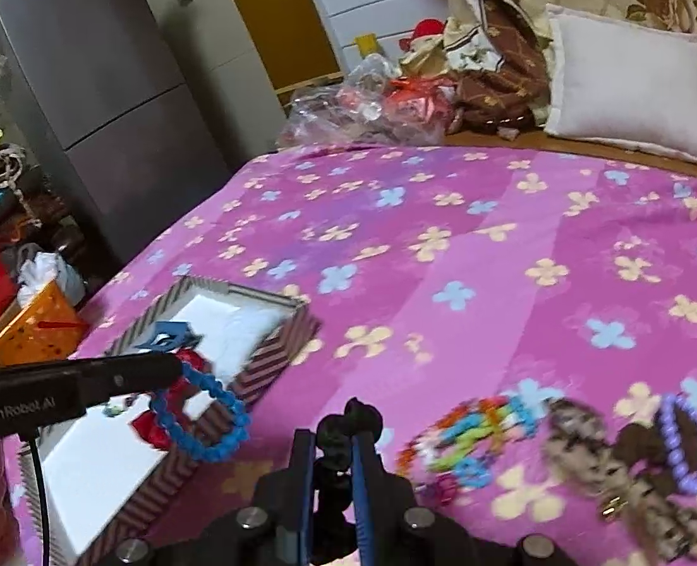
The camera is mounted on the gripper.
1. Find the depth of the black scrunchie at (344, 460). Reply in plain English.
The estimated depth of the black scrunchie at (344, 460) from the camera is 10.5 cm.
2. What's the camera depth reading for the grey fridge at (104, 100)? Reply in plain English.
The distance from the camera to the grey fridge at (104, 100) is 102.5 cm.
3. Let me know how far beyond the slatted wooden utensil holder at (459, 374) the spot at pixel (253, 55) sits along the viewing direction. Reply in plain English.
This photo doesn't show any slatted wooden utensil holder.
4. What's the distance from my viewpoint to the spot at pixel (281, 117)? Reply in plain English.
The z-distance from the camera to the spot at pixel (281, 117) is 151.2 cm.
5. Estimate the camera's range to the striped jewelry box at (281, 347). Reply in plain English.
The distance from the camera to the striped jewelry box at (281, 347) comes out to 33.2 cm.
6. At which pixel can you see the orange basket, and how far away, in centimetres?
(41, 321), 45.9 cm
